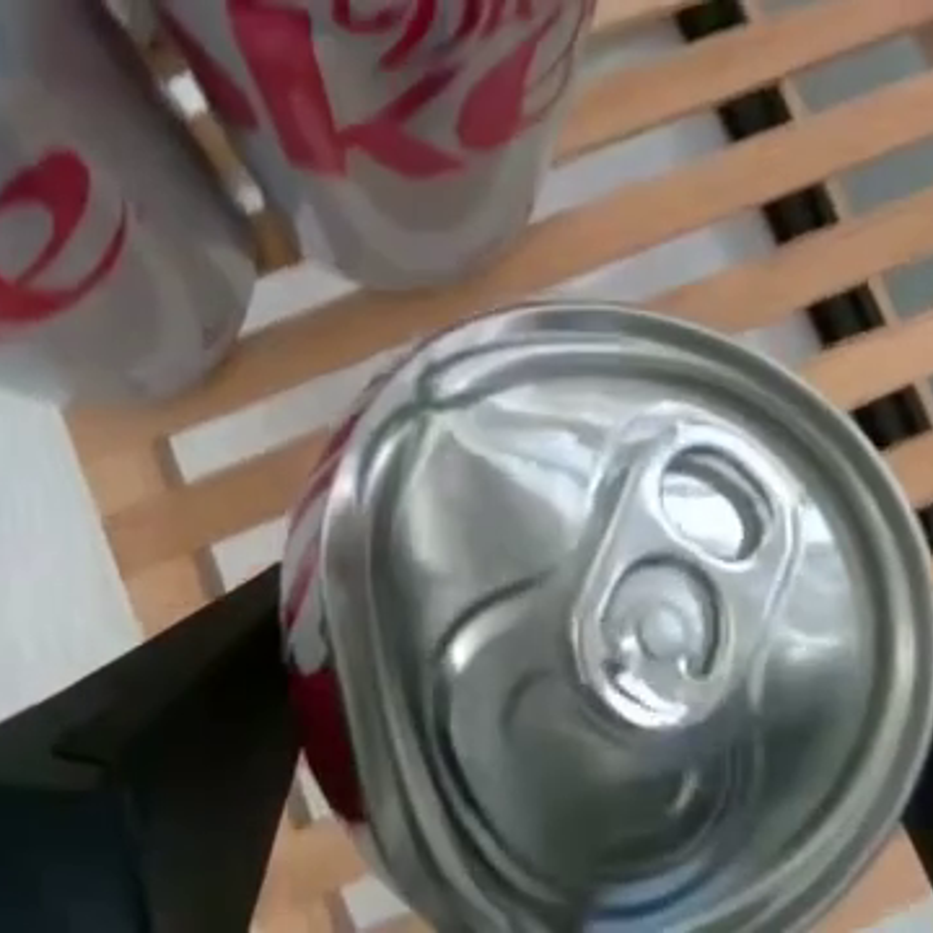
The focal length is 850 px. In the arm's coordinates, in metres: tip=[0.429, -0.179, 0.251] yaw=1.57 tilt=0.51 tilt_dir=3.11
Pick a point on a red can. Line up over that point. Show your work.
Red can: at (612, 610)
Spot straight below the gripper: (577, 608)
Error right in the picture ≈ -0.001 m
Error up in the picture ≈ 0.001 m
Picture right, in the arm's axes = (cos(yaw), sin(yaw)) = (cos(1.57), sin(1.57)) = (0.001, 1.000)
Picture up, in the arm's axes = (-sin(yaw), cos(yaw)) = (-1.000, 0.001)
Move = error right · picture right + error up · picture up = -0.001 · (0.001, 1.000) + 0.001 · (-1.000, 0.001) = (-0.001, -0.001) m
New position = tip + move = (0.429, -0.179) + (-0.001, -0.001) = (0.428, -0.180) m
Distance to move = √((-0.001)² + (-0.001)²) = 0.001 m
Lined up before moving (within 0.02 m)? 0.001 < 0.02, so yes
